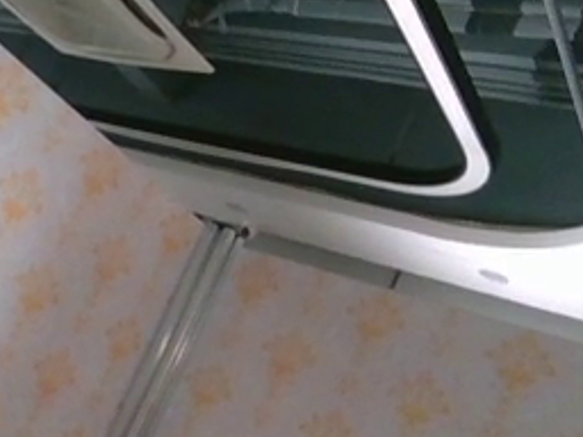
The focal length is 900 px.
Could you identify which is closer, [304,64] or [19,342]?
[19,342]

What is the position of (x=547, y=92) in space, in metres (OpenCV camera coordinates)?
(0.821, -0.409, 3.135)

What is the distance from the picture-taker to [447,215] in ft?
11.95

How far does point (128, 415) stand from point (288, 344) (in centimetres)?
18.2

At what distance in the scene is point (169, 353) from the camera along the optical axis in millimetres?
936

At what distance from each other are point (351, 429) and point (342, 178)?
2830mm

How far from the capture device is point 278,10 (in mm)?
3402

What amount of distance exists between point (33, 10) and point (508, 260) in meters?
2.21

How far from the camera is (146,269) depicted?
912mm

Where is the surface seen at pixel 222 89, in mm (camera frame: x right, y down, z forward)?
(-311, -563, 3970)

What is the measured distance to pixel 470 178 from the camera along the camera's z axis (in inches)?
132.10

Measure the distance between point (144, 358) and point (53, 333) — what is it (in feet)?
0.46

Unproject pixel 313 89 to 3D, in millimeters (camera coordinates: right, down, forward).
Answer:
(78, -526, 3780)

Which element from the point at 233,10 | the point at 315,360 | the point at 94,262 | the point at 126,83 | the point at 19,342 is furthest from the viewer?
the point at 126,83

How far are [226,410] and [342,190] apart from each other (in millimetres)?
2914

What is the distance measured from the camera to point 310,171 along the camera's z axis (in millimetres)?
3753

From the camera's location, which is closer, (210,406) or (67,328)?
(67,328)

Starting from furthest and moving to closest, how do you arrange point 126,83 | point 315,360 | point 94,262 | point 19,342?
point 126,83 → point 315,360 → point 94,262 → point 19,342

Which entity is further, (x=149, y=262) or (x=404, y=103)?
(x=404, y=103)

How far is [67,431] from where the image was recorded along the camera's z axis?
0.86 m

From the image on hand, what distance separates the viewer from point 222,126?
390.7cm

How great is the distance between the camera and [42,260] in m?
0.79

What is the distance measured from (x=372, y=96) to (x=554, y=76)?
821 millimetres
